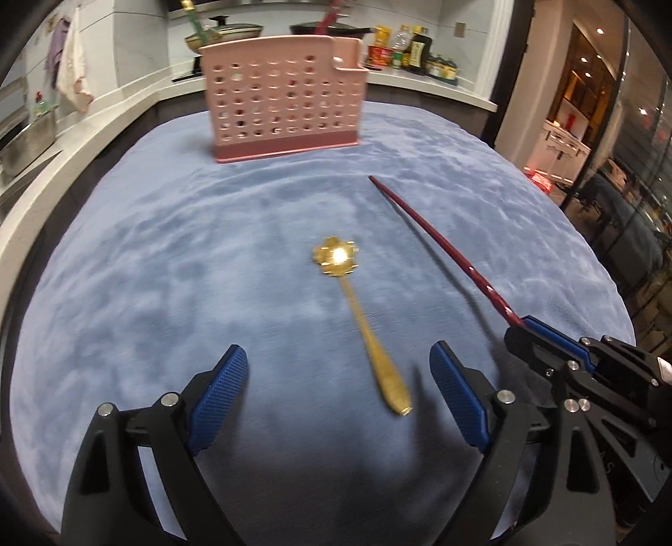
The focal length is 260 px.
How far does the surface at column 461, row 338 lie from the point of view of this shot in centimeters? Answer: 14.5
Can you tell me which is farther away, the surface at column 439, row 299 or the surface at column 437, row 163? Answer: surface at column 437, row 163
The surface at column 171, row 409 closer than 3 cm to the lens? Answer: No.
